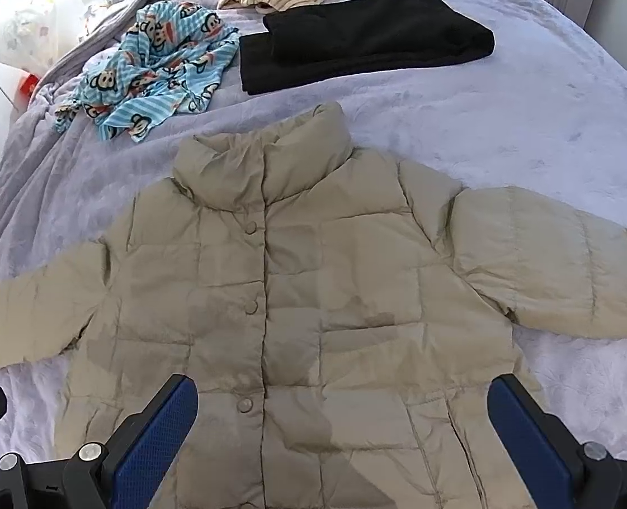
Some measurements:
Seen from the camera, the spot at <388, 18> lies at a depth of 562 mm.
The spot at <276, 69> lies at roughly 563 mm from the camera.
Measured from the camera, the spot at <81, 412> is 318 mm away.
